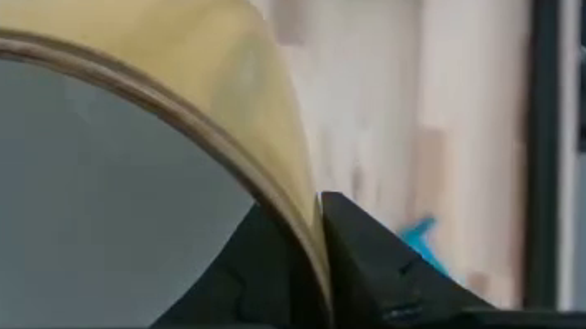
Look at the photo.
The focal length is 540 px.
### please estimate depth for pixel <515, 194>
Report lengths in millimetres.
The depth is 475 millimetres.

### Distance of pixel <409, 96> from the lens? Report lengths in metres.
The depth is 0.455 metres.

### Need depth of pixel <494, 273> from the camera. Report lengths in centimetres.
47.0 centimetres, roughly.

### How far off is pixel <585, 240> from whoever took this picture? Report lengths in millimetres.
The depth is 1505 millimetres.

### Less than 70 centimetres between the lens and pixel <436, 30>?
yes

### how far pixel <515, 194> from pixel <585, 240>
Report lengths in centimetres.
Straight line: 119.2 centimetres.

